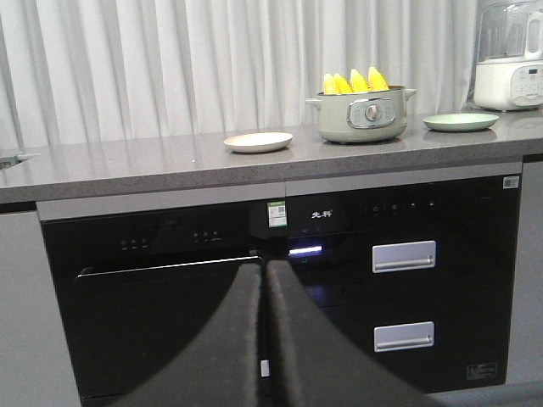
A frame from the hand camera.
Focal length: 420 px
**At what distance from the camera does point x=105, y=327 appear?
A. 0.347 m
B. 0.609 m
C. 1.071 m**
C

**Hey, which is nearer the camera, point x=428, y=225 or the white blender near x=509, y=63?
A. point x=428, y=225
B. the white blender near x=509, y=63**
A

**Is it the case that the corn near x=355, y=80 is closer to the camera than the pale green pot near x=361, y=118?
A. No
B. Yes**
A

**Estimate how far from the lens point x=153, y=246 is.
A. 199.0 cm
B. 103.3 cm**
B

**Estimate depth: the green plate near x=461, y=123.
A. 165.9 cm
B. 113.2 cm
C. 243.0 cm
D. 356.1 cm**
B

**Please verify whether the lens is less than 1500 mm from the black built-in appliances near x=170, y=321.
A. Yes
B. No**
A

